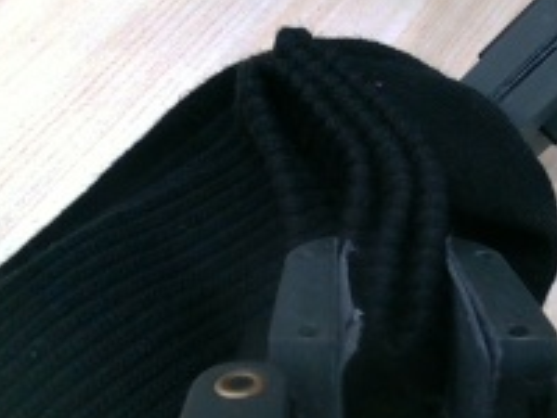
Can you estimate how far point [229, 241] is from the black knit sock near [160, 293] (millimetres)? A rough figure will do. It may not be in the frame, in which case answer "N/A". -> 14
